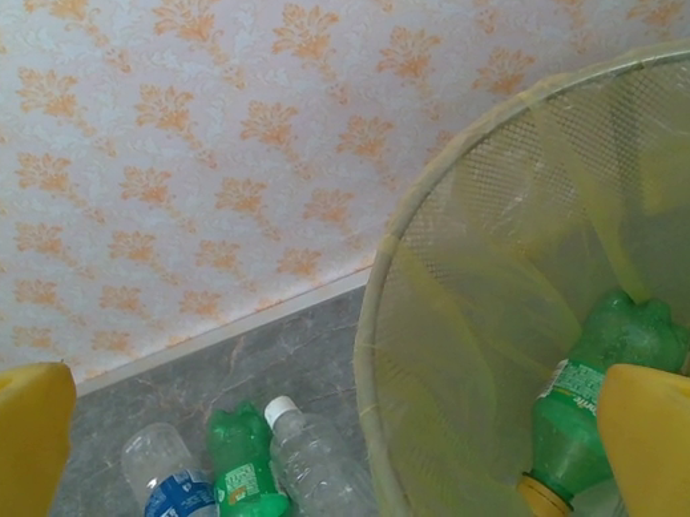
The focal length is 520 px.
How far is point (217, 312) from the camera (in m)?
0.669
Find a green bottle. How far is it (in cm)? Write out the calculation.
Pixel: (238, 465)
Edges: (214, 471), (270, 458)
Size in the image = sqrt((270 - 214)^2 + (471 - 458)^2) = 57 px
Physical size: about 5.2 cm
Depth = focal length * physical size / size in the image = 520 * 5.2 / 57 = 47.4 cm
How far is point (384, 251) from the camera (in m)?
0.247
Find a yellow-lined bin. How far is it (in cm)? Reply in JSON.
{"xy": [438, 185], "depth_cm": 26.0}
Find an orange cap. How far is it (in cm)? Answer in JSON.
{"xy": [544, 497], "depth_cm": 30.1}
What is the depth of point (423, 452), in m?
0.205
